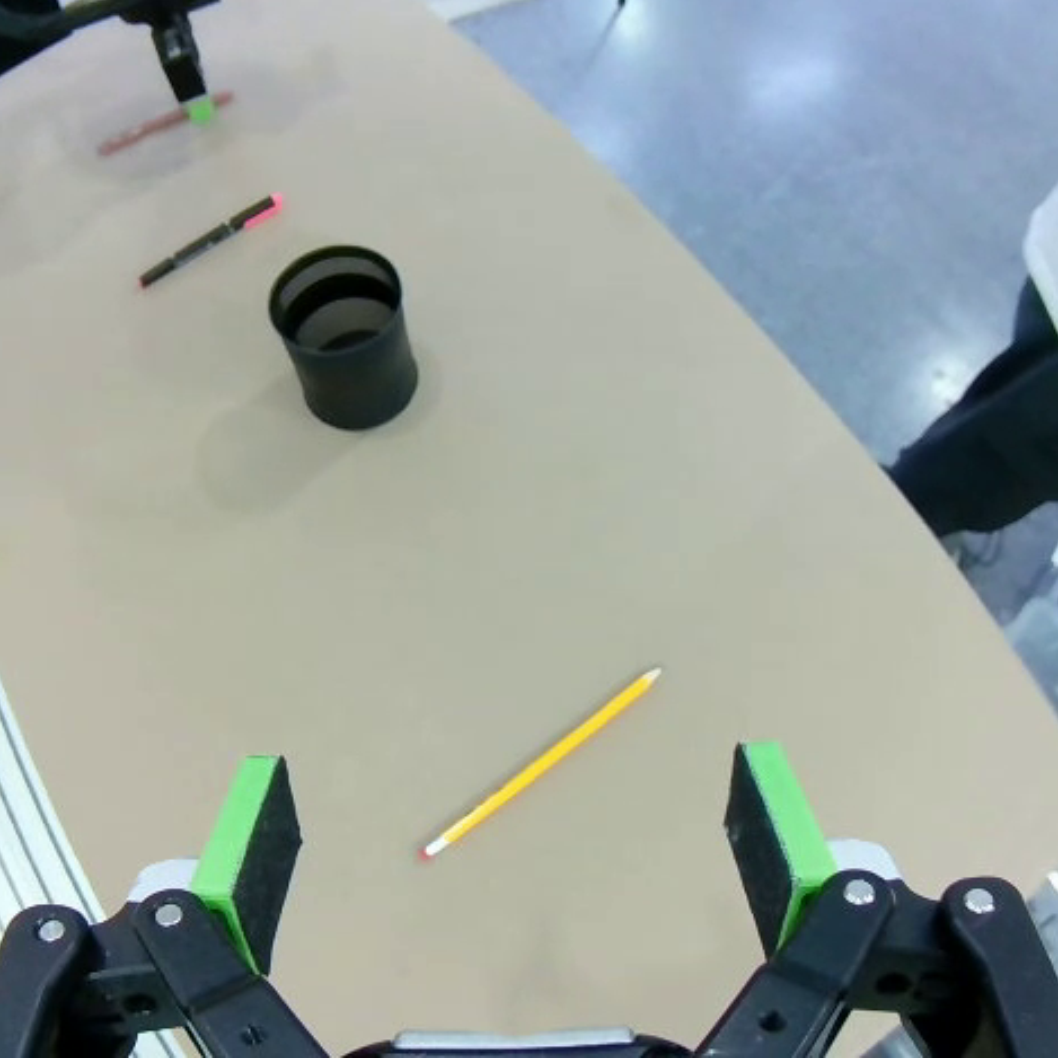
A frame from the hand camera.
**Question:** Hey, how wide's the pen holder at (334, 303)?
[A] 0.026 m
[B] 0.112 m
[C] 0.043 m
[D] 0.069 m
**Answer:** D

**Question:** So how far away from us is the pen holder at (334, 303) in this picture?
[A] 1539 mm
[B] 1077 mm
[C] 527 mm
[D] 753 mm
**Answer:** C

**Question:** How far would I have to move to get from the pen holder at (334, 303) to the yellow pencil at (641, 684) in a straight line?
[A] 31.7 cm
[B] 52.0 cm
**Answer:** A

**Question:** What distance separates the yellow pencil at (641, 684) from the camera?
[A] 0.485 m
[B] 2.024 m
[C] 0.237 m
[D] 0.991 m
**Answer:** A

